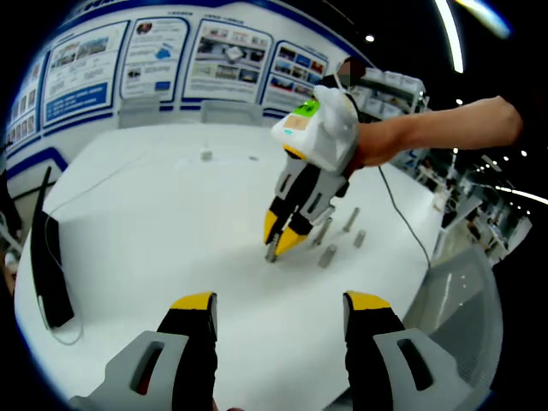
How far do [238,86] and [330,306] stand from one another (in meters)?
2.344

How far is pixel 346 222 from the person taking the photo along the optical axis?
0.412 m

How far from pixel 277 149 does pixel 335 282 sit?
0.637 m

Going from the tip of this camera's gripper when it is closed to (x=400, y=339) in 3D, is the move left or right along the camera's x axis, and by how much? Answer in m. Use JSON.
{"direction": "right", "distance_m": 0.048}

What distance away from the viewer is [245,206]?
0.364 m

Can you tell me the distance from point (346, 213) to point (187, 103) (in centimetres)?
207.9

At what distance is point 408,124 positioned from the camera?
16.9cm

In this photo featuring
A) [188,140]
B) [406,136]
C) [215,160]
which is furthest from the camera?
[188,140]

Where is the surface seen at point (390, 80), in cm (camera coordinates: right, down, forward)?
(166.6, -187.8, 175.4)

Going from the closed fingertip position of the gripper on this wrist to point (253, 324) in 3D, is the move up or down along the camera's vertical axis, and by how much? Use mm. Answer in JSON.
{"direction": "down", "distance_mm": 76}

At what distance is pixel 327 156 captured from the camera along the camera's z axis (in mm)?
154

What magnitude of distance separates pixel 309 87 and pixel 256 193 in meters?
2.653

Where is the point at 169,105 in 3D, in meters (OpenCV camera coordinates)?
(-1.204, -1.160, 1.525)

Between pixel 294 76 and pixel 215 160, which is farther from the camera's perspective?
pixel 294 76

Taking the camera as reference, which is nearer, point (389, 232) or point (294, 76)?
point (389, 232)

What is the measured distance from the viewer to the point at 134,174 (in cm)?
35.1

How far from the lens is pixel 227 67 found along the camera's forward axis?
1.573 meters

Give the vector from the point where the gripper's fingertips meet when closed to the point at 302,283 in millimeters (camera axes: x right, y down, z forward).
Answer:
(34, 49, 130)

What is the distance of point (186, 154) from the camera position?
50.7cm

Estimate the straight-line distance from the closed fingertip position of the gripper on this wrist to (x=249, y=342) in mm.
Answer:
104

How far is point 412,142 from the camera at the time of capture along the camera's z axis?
6.99 inches

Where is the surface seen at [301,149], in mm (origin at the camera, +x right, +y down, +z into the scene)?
(22, -52, 150)

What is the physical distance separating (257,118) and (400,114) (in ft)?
6.937

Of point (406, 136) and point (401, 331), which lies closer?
point (401, 331)

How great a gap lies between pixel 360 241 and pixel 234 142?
2.016ft

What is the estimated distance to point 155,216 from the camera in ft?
0.893

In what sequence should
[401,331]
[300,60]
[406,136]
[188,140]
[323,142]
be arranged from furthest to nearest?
[300,60] → [188,140] → [406,136] → [323,142] → [401,331]
